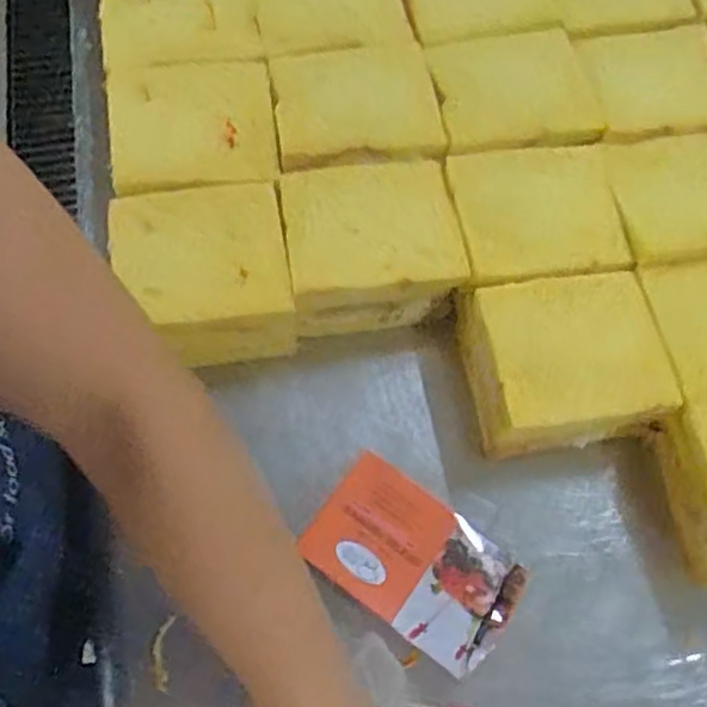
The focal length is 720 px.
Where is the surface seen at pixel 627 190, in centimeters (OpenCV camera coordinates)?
(16.8, -10.0, 44.0)

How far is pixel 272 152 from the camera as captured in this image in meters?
0.437

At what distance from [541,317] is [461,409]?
0.294ft

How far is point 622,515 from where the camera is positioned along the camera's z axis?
0.429m

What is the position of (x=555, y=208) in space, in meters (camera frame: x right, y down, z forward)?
(0.122, -0.087, 0.434)

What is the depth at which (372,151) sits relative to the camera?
44.1cm

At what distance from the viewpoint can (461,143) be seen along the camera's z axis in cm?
45.1

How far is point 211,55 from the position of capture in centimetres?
45.7

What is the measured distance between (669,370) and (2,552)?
38.0 cm

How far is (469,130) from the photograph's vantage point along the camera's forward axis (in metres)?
0.451

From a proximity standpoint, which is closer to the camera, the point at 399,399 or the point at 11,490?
the point at 11,490

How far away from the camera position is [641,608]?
41.3 cm

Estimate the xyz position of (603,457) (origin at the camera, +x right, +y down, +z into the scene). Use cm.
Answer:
(15.2, 6.3, 43.7)

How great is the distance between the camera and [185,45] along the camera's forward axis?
0.459 m

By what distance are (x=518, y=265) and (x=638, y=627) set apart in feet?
0.711

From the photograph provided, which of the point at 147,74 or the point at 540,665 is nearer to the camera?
the point at 540,665

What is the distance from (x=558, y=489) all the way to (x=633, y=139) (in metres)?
0.226

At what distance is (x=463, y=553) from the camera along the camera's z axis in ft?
1.285

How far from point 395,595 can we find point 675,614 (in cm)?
16.4

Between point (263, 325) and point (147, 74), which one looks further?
point (147, 74)

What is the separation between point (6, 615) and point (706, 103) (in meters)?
0.525
